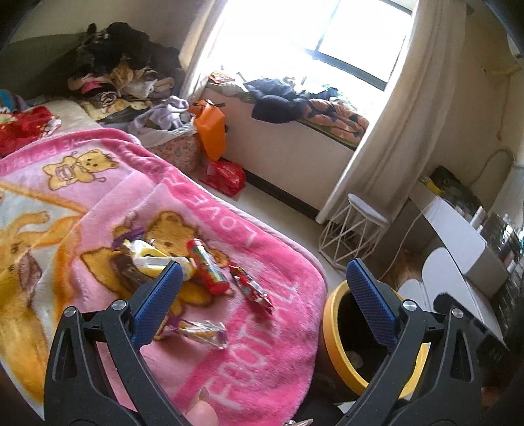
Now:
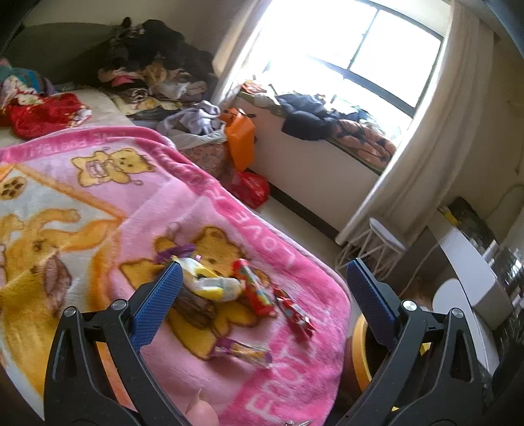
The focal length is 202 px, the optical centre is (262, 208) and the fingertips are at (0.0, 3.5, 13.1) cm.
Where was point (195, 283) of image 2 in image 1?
[138, 261]
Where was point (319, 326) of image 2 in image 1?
[283, 304]
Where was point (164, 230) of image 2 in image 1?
[122, 219]
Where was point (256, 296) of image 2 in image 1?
[207, 273]
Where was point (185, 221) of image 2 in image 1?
[142, 208]
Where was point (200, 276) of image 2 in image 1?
[147, 255]
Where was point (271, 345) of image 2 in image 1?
[227, 324]
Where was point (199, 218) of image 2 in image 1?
[155, 204]
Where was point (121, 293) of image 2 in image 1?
[80, 279]
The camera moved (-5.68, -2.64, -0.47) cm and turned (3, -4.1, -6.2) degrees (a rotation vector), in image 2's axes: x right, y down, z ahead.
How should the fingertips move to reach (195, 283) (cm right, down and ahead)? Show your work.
Same point in image 1: (138, 261)
Lens distortion: too large to triangulate
Depth by eye ≈ 20.1 cm
Right of the camera ≈ -7.2 cm
Down from the camera ≈ 8.1 cm
From the fingertips = (right, down, depth) - fingertips = (-7.2, 8.1, 20.1) - (0.0, 3.5, 13.1) = (-7.2, 4.6, 7.0) cm
Between the fingers? no
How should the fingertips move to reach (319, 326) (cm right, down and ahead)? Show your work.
Same point in image 1: (283, 304)
Lens distortion: too large to triangulate
Depth by eye ≈ 28.0 cm
Right of the camera ≈ 9.3 cm
Down from the camera ≈ 19.2 cm
From the fingertips = (right, down, depth) - fingertips = (9.3, 19.2, 28.0) - (0.0, 3.5, 13.1) = (9.3, 15.7, 14.9) cm
Between the fingers? no
